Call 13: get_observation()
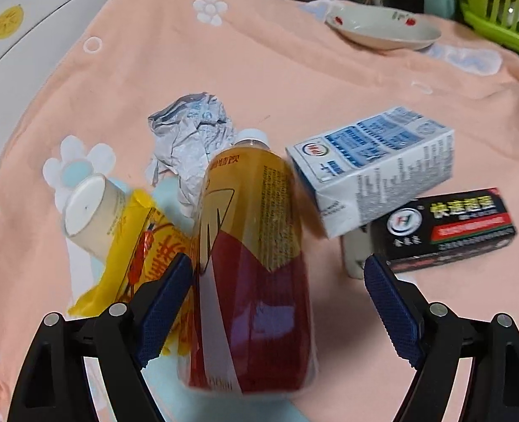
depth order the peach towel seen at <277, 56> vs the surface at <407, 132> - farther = peach towel seen at <277, 56>
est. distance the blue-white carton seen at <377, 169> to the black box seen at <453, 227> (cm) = 7.1
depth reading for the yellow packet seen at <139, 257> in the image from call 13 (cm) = 14.6
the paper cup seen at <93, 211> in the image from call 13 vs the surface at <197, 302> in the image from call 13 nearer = surface at <197, 302> in the image from call 13
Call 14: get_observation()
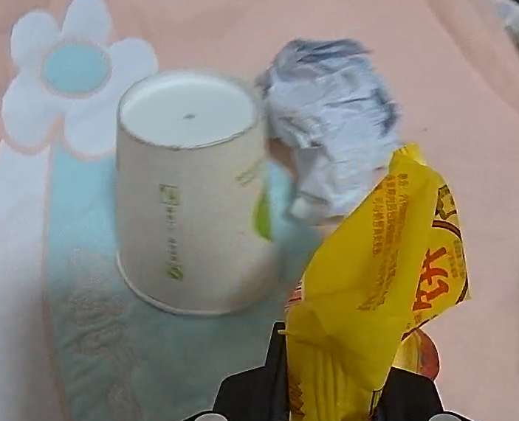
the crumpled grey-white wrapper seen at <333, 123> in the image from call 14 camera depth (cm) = 22.5
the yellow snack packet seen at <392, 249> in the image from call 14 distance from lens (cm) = 10.3
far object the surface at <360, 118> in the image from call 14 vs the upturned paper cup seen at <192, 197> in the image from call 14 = surface at <360, 118> in the image from call 14
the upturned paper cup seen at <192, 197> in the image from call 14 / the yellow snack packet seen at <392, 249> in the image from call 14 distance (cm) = 7.3
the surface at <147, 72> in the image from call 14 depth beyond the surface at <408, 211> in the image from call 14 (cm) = 16.0
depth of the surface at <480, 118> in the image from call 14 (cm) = 30.3
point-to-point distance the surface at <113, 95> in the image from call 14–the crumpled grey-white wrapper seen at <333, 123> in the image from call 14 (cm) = 13.2
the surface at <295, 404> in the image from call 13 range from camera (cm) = 13.1
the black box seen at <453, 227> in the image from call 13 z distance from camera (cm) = 13.6
